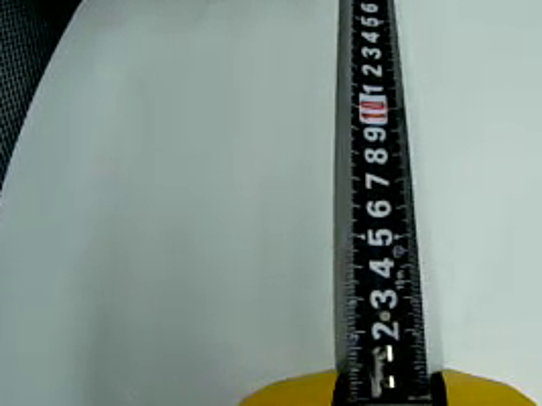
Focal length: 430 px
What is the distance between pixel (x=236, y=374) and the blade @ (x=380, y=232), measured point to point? 7.0 cm
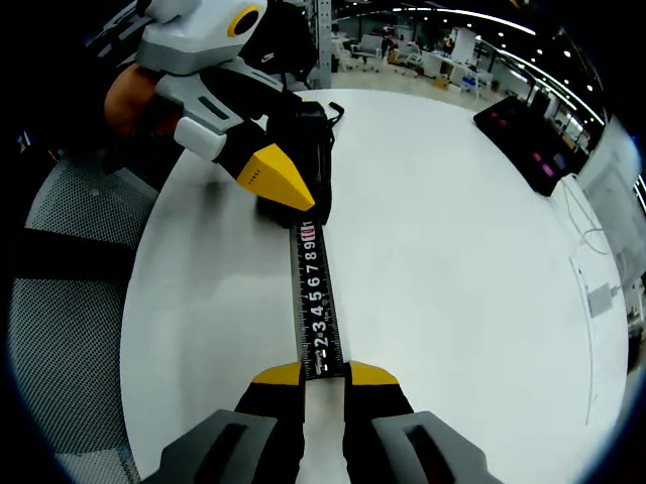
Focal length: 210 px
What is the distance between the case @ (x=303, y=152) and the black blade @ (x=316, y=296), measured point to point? 9.8 cm
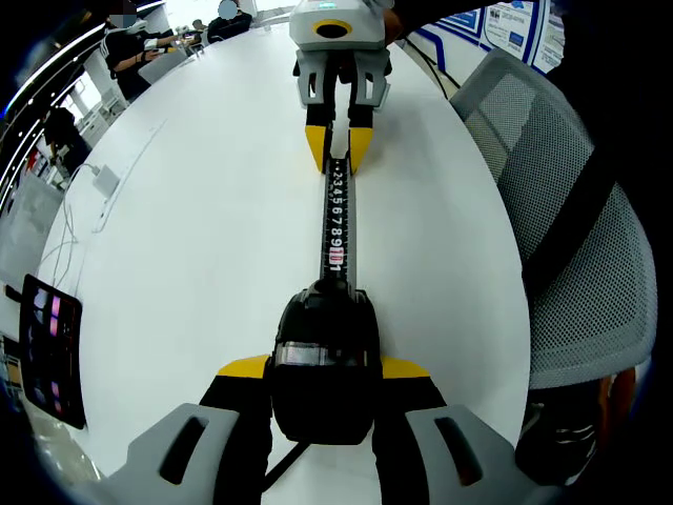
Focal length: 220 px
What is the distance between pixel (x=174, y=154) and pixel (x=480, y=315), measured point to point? 46.3 cm
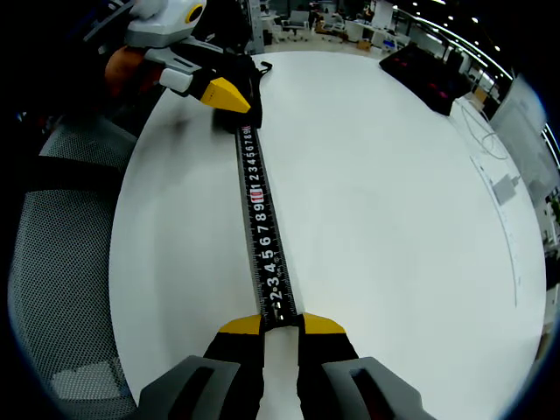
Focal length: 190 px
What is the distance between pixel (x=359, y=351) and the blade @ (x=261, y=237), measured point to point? 11.9 cm
